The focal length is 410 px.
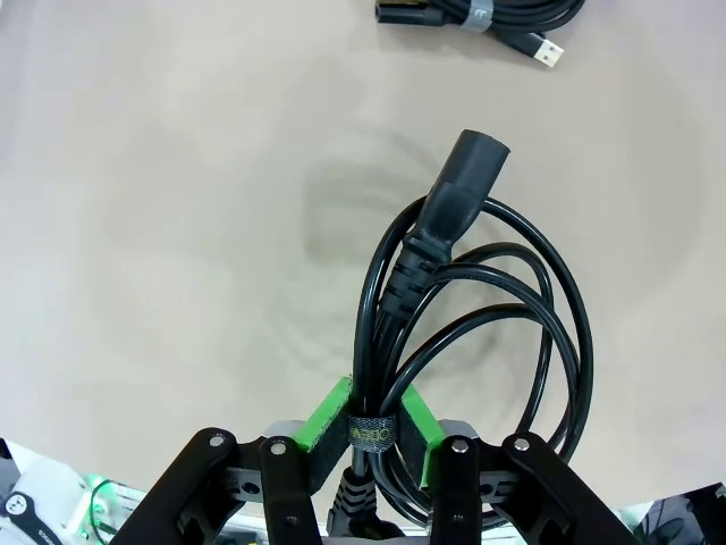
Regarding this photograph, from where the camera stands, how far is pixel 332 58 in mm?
180

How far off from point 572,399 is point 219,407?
21.1 centimetres

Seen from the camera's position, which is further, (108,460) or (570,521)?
(108,460)

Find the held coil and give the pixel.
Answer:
(489, 308)

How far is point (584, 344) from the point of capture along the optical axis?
14.5 centimetres

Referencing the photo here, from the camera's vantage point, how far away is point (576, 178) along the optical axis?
19.6 centimetres

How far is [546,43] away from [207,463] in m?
0.217

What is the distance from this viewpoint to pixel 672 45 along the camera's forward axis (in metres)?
0.164

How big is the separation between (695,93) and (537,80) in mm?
114

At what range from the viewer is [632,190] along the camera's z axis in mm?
196

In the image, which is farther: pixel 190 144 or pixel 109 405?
pixel 109 405

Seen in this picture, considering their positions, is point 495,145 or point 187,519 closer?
point 187,519

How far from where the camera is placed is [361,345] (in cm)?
13.4

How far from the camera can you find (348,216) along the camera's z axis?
0.207m

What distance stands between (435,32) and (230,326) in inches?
7.61

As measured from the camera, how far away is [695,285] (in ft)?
0.702

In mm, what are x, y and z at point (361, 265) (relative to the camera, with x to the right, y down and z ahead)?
(-2, -8, 216)

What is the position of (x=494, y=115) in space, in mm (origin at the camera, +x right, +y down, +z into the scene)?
(64, -81, 187)
